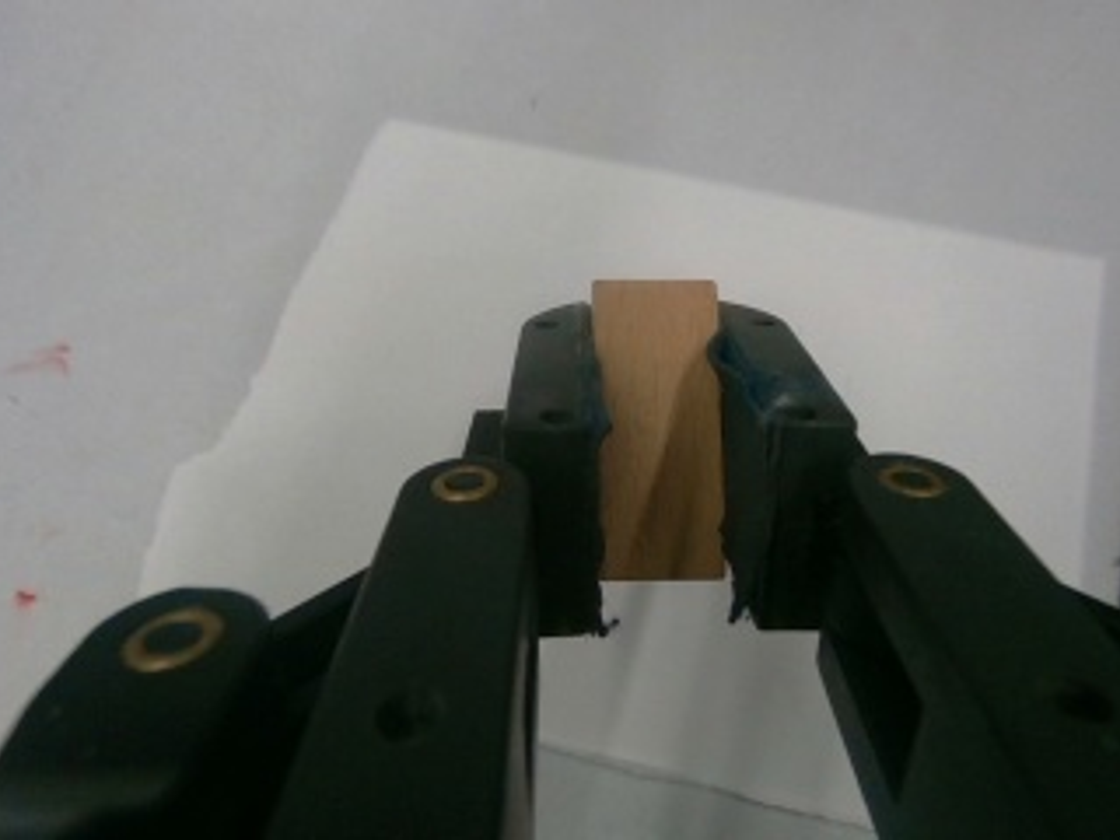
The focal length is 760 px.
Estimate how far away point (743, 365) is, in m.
0.091
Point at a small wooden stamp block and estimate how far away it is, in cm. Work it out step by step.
Pixel: (659, 428)
Opposite edges: (655, 280), (662, 577)
Span in the image = sqrt((662 - 655)^2 + (577 - 280)^2) = 297 px
Real span ≈ 3.9 cm
Distance from the camera = focal length * real span / span in the image = 760 * 3.9 / 297 = 10.0 cm
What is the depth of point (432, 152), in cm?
15.0
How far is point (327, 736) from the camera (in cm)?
4.9
